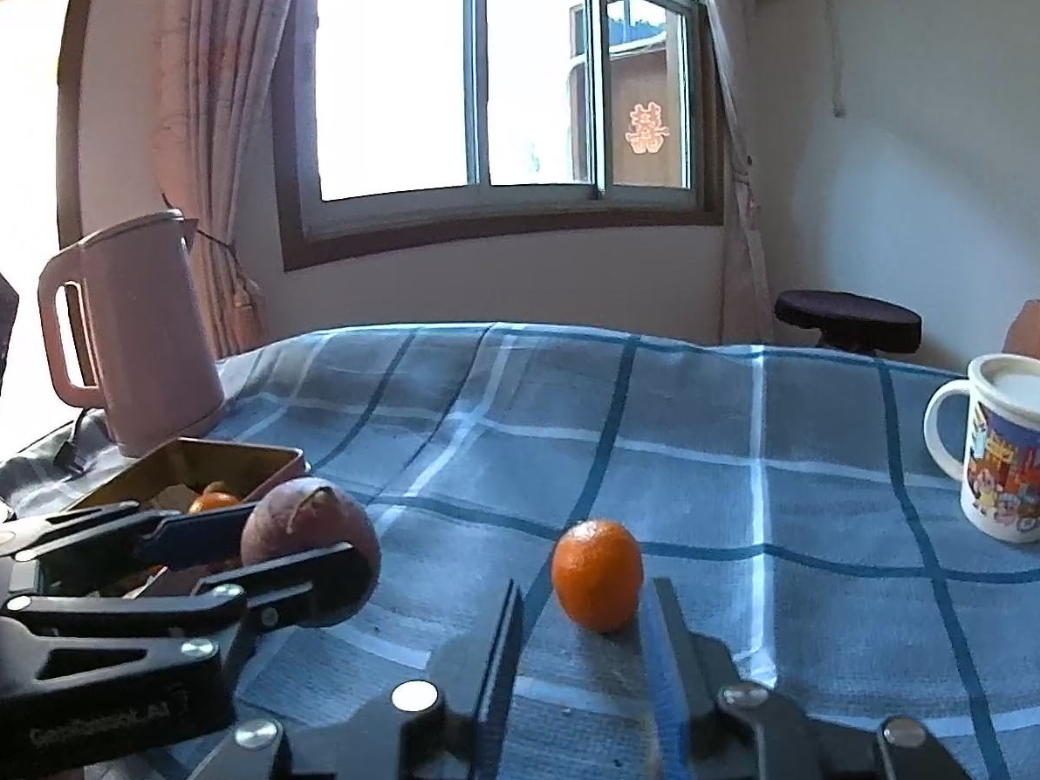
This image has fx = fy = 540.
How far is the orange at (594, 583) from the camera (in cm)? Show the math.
Actual size ~ 4.5 cm
Endpoints: (583, 626), (610, 521)
Apparent size = sqrt((610 - 583)**2 + (626 - 521)**2) = 108 px
Distance from the camera = focal length * actual size / apparent size = 540 * 4.5 / 108 = 22.5 cm
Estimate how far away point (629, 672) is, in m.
0.202
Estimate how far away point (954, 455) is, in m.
0.315
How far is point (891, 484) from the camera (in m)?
0.322
